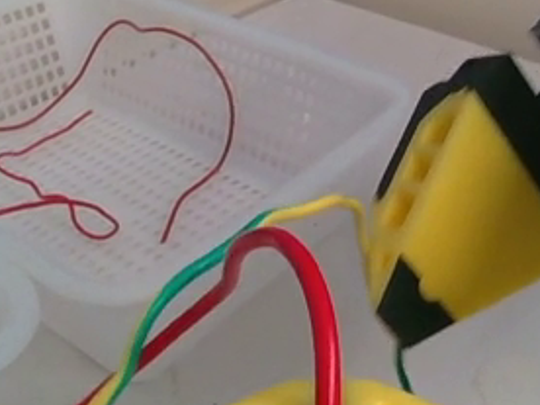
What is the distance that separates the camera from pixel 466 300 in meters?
0.193

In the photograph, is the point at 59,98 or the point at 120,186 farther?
the point at 59,98

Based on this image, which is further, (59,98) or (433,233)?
(59,98)

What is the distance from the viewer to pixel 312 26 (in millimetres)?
819

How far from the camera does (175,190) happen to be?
1.837 ft

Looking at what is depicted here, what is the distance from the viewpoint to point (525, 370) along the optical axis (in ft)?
1.419

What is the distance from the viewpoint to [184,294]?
378 mm

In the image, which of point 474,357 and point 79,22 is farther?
point 79,22

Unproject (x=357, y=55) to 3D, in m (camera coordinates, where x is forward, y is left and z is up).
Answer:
(0.760, -0.088, 0.147)

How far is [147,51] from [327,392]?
561mm

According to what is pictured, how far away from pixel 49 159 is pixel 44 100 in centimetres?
7.8

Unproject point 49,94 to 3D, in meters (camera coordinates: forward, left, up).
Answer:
(0.650, 0.183, 0.091)

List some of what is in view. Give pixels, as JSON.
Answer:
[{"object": "red cable", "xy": [319, 323]}, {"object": "yellow-green cable", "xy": [167, 298]}]

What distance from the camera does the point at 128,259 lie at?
0.500 m

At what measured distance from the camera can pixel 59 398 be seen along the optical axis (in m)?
0.421

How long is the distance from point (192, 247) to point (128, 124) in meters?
0.170

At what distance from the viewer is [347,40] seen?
2.596 feet

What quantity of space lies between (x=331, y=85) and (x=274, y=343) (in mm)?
176
